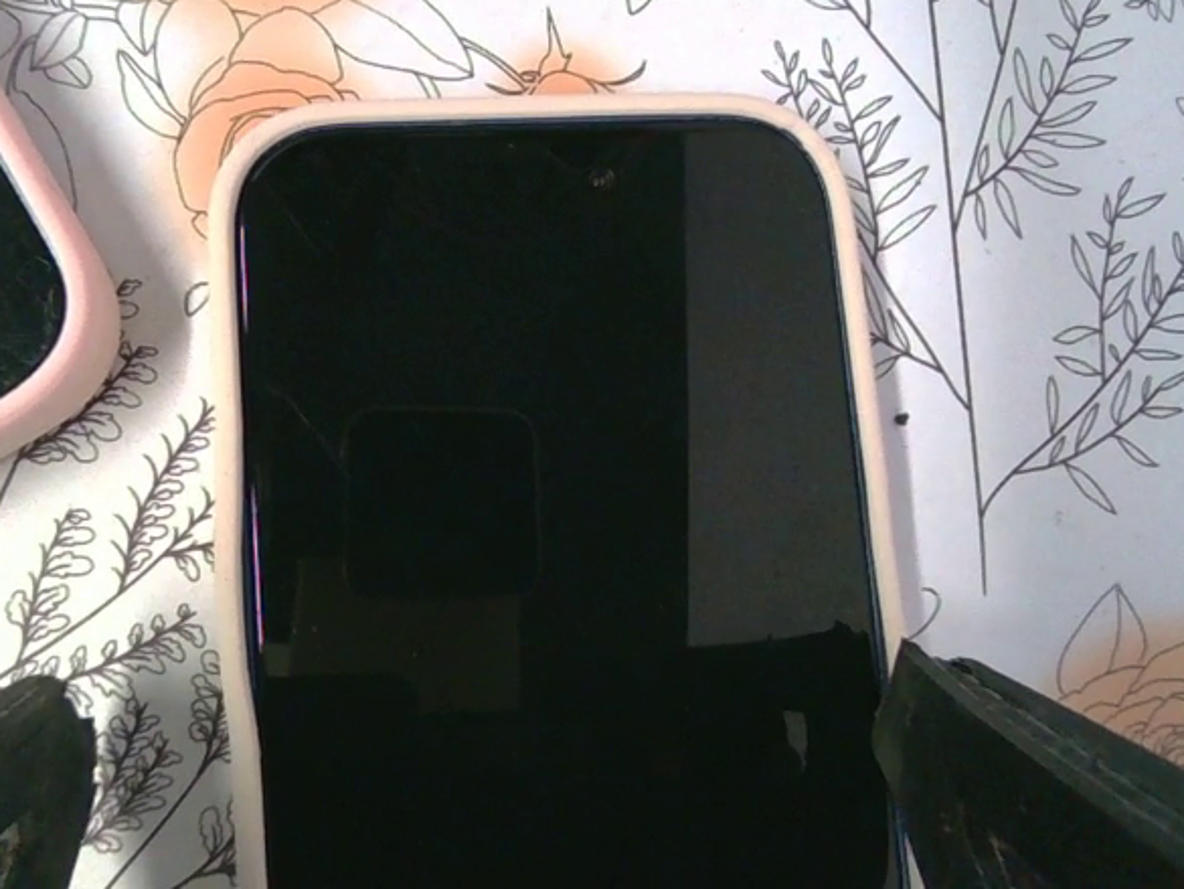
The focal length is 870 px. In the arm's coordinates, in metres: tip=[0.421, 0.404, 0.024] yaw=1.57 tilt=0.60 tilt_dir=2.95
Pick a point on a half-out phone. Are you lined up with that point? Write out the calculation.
Half-out phone: at (563, 624)
Spot straight below the gripper: (501, 713)
Offset right in the image ≈ 0.007 m
Offset up in the image ≈ 0.010 m
Image right, in the arm's axes = (cos(yaw), sin(yaw)) = (cos(1.57), sin(1.57)) = (0.001, 1.000)
Image up, in the arm's axes = (-sin(yaw), cos(yaw)) = (-1.000, 0.001)
Move = offset right × image right + offset up × image up = 0.007 × (0.001, 1.000) + 0.010 × (-1.000, 0.001) = (-0.010, 0.007) m
Goal = tip + move = (0.421, 0.404) + (-0.010, 0.007) = (0.411, 0.411) m
Distance to move = √((-0.010)² + 0.007²) = 0.012 m
Lined up (within 0.02 m)? 0.012 < 0.02, so yes
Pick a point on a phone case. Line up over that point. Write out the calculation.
Phone case: at (529, 108)
Spot straight below the gripper: (501, 713)
Offset right in the image ≈ 0.003 m
Offset up in the image ≈ 0.071 m
Image right, in the arm's axes = (cos(yaw), sin(yaw)) = (cos(1.57), sin(1.57)) = (0.001, 1.000)
Image up, in the arm's axes = (-sin(yaw), cos(yaw)) = (-1.000, 0.001)
Move = offset right × image right + offset up × image up = 0.003 × (0.001, 1.000) + 0.071 × (-1.000, 0.001) = (-0.071, 0.003) m
Goal = tip + move = (0.421, 0.404) + (-0.071, 0.003) = (0.350, 0.407) m
Distance to move = √((-0.071)² + 0.003²) = 0.071 m
Already lined up (within 0.02 m)? 0.071 ≥ 0.02, so no
